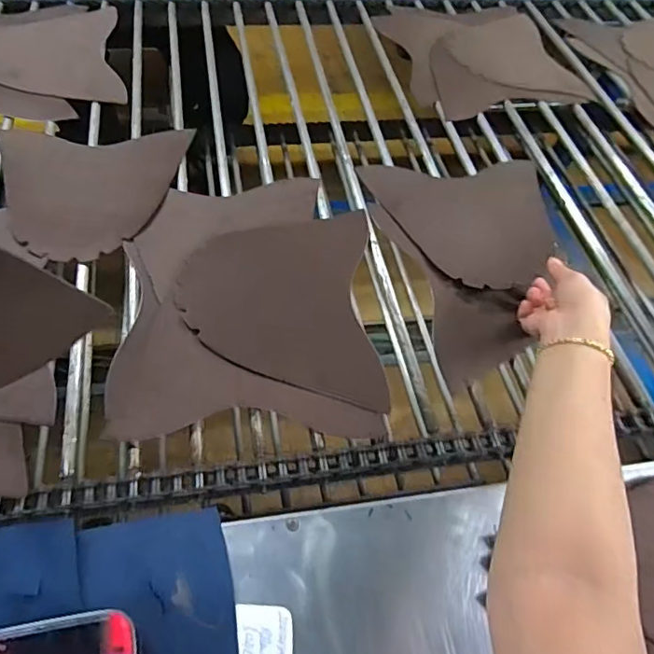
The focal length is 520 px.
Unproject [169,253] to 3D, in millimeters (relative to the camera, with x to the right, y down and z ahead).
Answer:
(-184, -86, 584)

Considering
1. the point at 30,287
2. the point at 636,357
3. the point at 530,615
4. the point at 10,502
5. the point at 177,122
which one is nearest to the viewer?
the point at 30,287

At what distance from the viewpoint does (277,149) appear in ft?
3.491

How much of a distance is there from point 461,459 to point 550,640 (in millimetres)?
229

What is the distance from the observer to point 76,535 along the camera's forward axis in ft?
1.341

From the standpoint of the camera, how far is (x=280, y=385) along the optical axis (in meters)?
0.533

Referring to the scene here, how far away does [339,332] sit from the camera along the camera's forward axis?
560 mm

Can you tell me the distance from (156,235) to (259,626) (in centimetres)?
40.2

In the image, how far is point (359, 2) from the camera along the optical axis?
91.7cm

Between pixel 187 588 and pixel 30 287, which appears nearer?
pixel 30 287

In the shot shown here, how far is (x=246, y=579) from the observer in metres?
0.432

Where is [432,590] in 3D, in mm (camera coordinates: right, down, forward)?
(80, 206, 456)

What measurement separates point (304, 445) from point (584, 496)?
233 millimetres

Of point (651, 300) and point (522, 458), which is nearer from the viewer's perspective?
point (522, 458)

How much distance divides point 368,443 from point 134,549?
22.5cm

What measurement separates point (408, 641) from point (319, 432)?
17.5 cm

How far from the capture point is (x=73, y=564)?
1.314ft

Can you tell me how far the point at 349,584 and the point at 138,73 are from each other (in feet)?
2.360

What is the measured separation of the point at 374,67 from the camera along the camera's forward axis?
0.857 metres

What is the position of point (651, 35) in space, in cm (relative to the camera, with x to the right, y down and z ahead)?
(60.2, -54.9, 100.0)

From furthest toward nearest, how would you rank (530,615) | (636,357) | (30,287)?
(636,357)
(530,615)
(30,287)

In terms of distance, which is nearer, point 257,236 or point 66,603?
point 66,603

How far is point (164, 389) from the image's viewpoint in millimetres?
505
